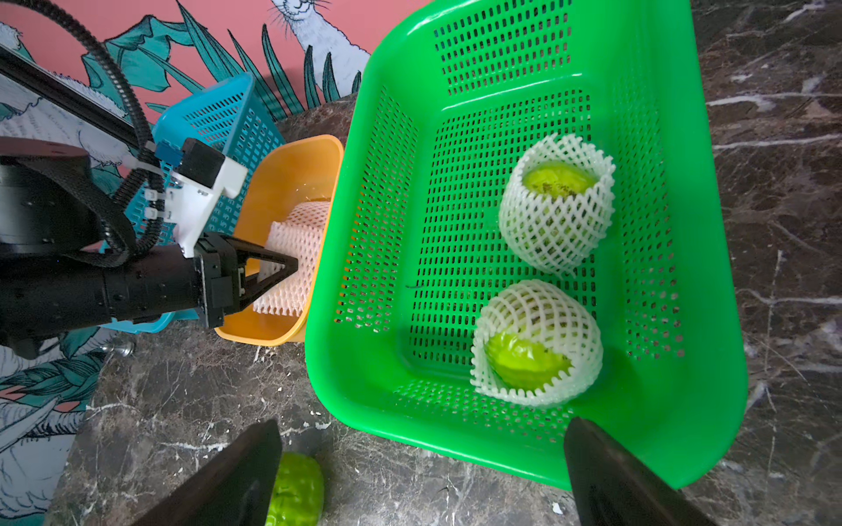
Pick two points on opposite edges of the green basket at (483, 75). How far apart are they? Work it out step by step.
Actual size ~ 26.1 cm
Edges: (324, 244), (725, 244)
Apparent size = 725 - 324 = 401 px
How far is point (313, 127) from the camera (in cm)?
49.5
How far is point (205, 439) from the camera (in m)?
0.390
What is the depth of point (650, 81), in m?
0.203
